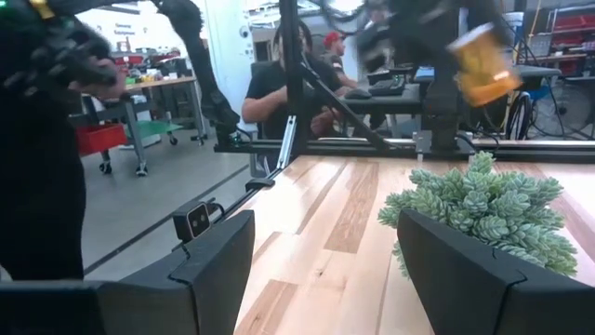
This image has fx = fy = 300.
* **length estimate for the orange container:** 7 cm
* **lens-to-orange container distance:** 28 cm
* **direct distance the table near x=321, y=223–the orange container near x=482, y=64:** 30 cm
